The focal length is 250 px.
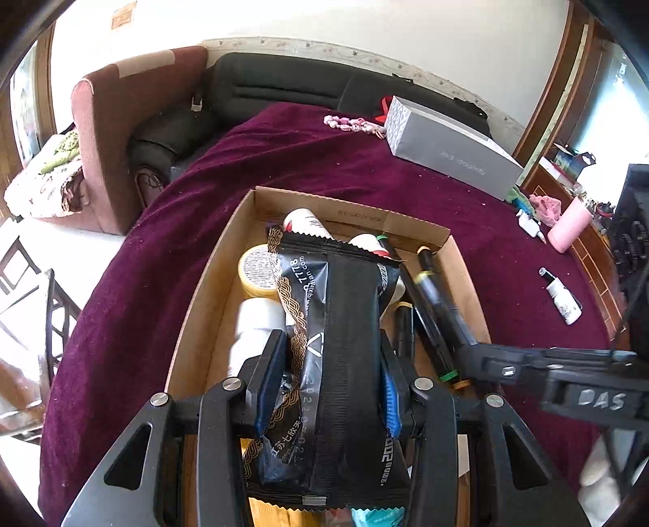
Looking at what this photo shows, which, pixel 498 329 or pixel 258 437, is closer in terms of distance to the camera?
pixel 258 437

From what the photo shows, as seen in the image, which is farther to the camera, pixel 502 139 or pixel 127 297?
pixel 502 139

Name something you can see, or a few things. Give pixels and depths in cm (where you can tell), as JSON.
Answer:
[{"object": "maroon cloth", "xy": [324, 161], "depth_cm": 32.5}, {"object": "yellow-lidded jar", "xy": [256, 270], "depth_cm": 14.7}, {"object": "brown armchair", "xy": [121, 121]}, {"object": "pink tumbler", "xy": [568, 226]}, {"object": "black snack packet", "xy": [336, 348], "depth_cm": 8.6}, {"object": "grey carton", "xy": [446, 154], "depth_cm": 37.6}]

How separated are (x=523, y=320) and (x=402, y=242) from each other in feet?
0.608

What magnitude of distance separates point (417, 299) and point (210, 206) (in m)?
0.205

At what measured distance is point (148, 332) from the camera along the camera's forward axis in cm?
13.3

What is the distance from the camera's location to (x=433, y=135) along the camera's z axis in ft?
1.162

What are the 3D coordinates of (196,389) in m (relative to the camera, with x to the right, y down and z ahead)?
(-0.074, 0.066, 0.117)

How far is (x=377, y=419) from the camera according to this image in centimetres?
7.4

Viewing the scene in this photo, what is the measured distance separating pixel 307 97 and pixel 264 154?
1128 millimetres

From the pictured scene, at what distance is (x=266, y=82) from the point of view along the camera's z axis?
3.338ft

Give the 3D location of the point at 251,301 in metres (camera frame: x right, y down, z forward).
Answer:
(-0.043, 0.016, 0.139)

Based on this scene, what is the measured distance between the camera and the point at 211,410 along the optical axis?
0.061 m

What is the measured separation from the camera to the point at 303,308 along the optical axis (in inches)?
4.12

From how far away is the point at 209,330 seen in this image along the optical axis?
0.139m

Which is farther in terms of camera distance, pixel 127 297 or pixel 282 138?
pixel 282 138

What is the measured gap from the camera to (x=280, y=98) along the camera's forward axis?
1.072 metres

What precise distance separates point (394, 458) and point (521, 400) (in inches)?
7.73
